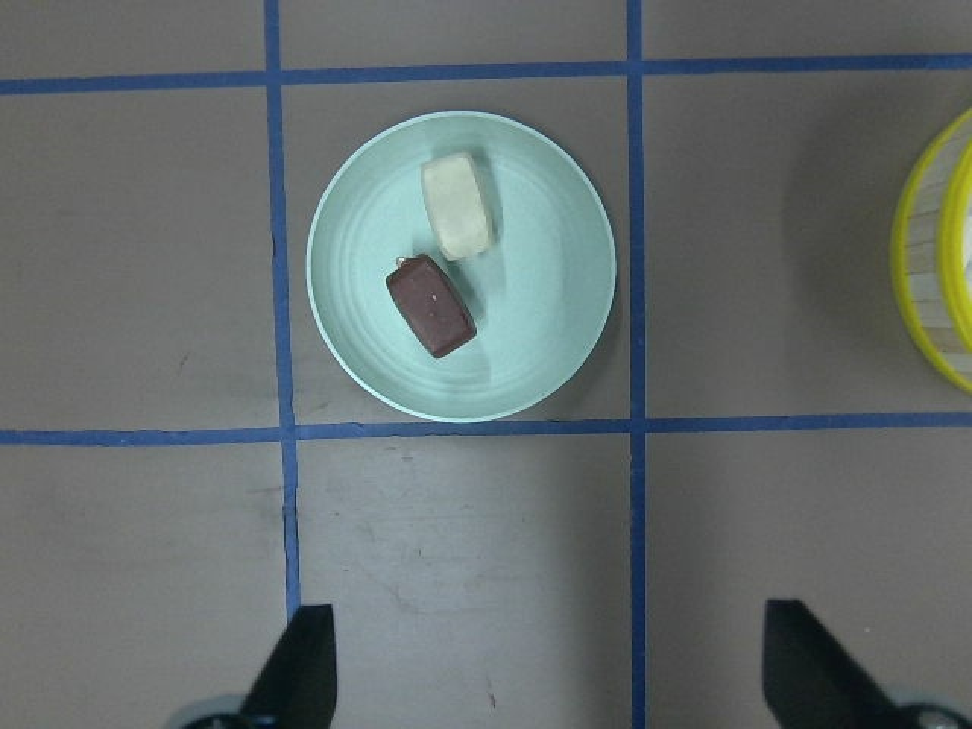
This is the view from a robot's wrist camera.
### Is the cream bun near (457,207) located right of the jaws in this frame?
[a] Yes [b] No
[b] No

### Quick one: down or up in the image to get the gripper clear of the cream bun near (457,207)?
[a] down [b] up
[a] down

### Does the brown bun near (430,304) have to be shifted right or left in the frame to come in line with the gripper?
[a] right [b] left
[a] right

### Gripper should avoid the brown bun near (430,304). Up or down in the image?
[a] up [b] down
[b] down

